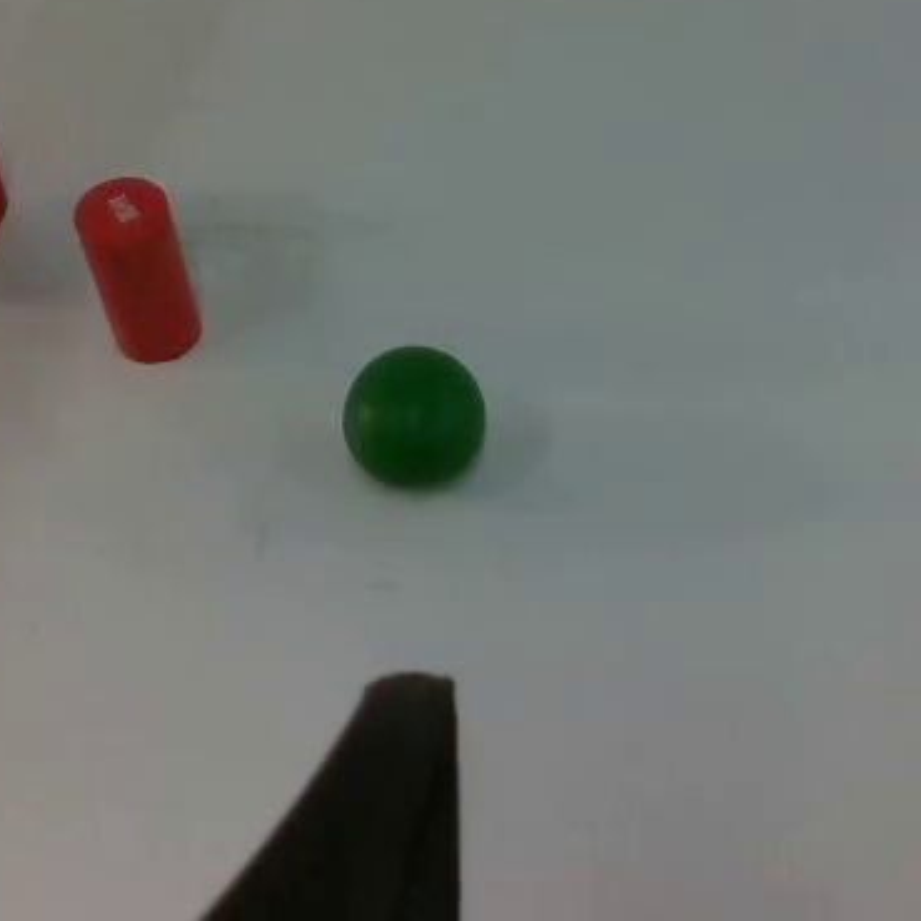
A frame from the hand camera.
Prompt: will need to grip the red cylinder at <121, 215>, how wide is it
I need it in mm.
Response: 27

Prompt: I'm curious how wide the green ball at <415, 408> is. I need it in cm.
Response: 4.3

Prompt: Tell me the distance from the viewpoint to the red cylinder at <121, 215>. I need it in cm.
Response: 46.4

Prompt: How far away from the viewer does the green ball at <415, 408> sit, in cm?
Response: 44.8

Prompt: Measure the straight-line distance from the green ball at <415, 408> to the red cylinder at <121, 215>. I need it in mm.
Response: 109

